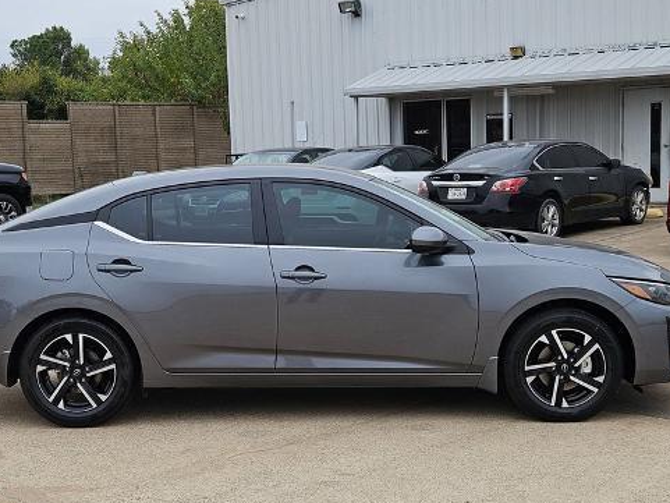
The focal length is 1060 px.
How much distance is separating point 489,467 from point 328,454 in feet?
2.81

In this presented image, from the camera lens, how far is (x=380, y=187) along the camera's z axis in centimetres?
640

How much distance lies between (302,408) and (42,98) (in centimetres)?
5487

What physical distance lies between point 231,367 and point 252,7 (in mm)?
24395

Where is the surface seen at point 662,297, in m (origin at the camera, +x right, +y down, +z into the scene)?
(1.91, 0.27, 6.22)

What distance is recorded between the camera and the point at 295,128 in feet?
93.9

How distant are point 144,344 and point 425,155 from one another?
13.1 metres

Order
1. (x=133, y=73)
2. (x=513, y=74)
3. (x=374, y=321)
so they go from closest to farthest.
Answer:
(x=374, y=321)
(x=513, y=74)
(x=133, y=73)

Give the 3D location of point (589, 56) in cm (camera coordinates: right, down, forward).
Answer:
(525, -402, 2208)

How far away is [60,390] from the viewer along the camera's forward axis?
20.2ft

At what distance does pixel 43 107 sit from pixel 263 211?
5287cm

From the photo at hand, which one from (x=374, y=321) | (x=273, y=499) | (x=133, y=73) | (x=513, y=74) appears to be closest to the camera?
(x=273, y=499)

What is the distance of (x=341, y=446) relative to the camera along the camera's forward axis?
18.8 ft

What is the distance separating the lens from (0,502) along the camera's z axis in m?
4.90

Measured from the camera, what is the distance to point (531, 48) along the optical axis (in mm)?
23633

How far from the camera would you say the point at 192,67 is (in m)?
42.3

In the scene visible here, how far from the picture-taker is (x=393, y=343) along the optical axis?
6117mm

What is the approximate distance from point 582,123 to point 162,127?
15.4m

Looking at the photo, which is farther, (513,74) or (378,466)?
(513,74)

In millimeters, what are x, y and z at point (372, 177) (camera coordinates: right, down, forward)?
(235, -463, 6667)

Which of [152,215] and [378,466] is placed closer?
[378,466]

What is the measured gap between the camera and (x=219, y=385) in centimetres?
623

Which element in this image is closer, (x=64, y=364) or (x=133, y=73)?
(x=64, y=364)
